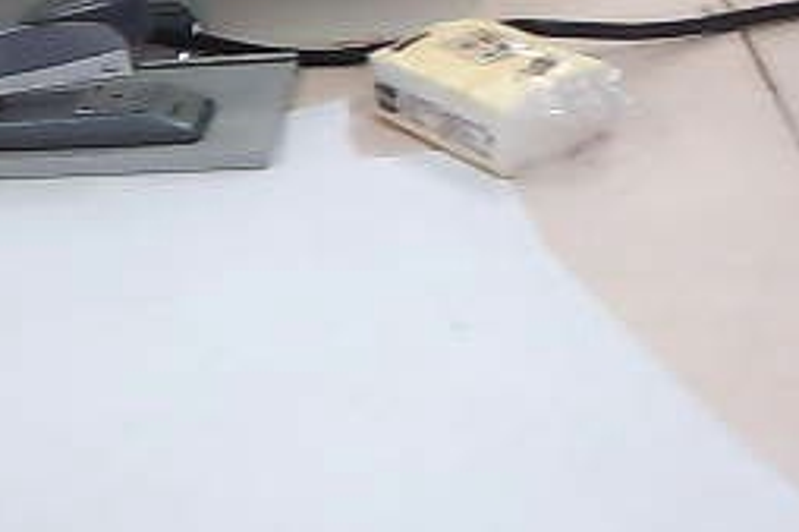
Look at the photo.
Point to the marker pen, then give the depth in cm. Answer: I'd need a view that shows the marker pen, and this one doesn't.
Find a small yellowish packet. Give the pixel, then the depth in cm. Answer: x=495, y=89, 49 centimetres
